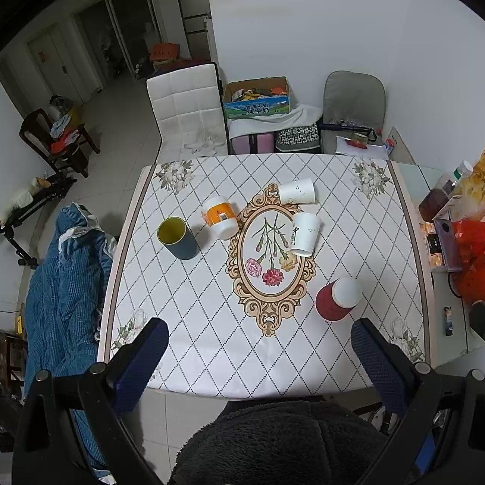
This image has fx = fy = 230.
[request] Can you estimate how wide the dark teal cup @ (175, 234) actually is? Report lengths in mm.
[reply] It's about 65 mm across.
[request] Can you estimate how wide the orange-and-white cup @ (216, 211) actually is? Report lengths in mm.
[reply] It's about 68 mm across.
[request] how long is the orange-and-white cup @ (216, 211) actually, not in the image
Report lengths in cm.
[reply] I'd put the orange-and-white cup @ (216, 211) at 10.7 cm.
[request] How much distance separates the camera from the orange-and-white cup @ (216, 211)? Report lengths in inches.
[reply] It's about 20.4 in away.
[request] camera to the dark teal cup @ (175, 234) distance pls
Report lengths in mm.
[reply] 503 mm.
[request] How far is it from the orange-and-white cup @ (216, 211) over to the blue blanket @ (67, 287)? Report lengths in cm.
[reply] ~83.0 cm
